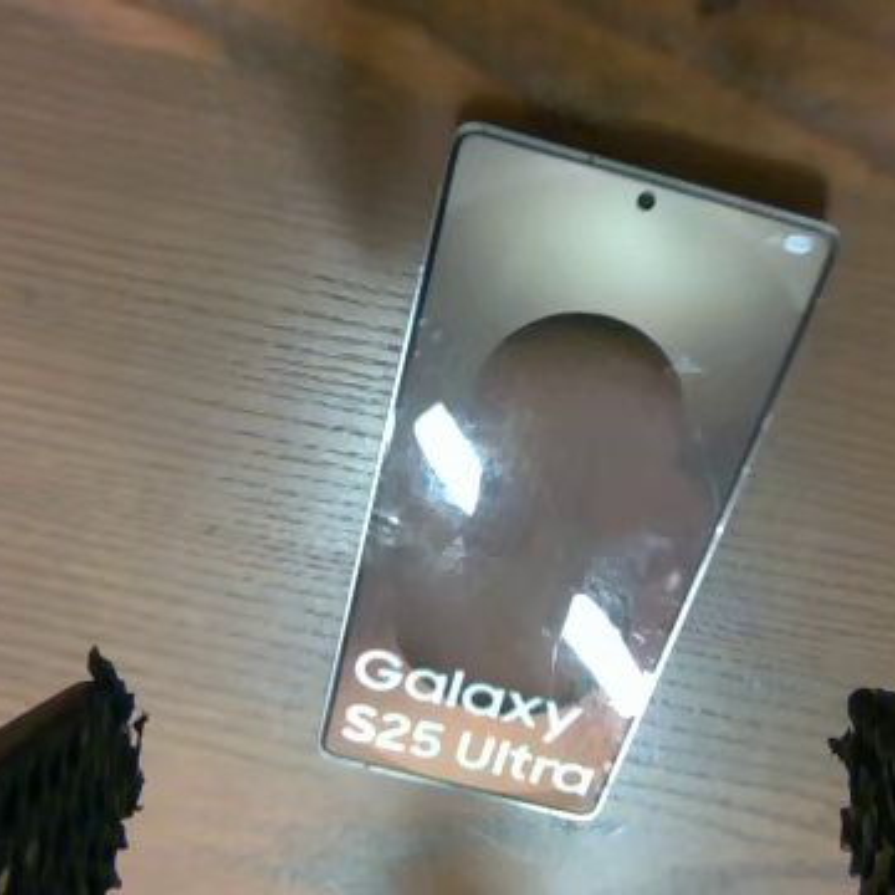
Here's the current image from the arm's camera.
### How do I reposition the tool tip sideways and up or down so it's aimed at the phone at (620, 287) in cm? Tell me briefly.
About 2.2 cm to the right and 3.1 cm up.

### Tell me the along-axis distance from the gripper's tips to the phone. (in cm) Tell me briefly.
Around 8.4 cm forward.

